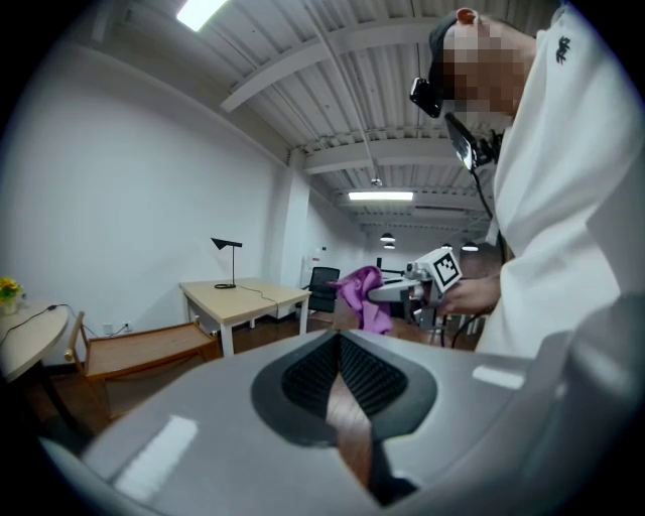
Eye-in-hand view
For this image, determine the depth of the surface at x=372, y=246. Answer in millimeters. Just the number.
4887
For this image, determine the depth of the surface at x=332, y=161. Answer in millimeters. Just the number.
1954
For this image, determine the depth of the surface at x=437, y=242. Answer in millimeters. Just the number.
4075
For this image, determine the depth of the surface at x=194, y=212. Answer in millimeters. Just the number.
1153
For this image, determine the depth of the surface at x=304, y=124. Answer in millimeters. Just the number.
1545
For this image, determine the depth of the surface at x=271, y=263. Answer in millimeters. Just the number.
2074
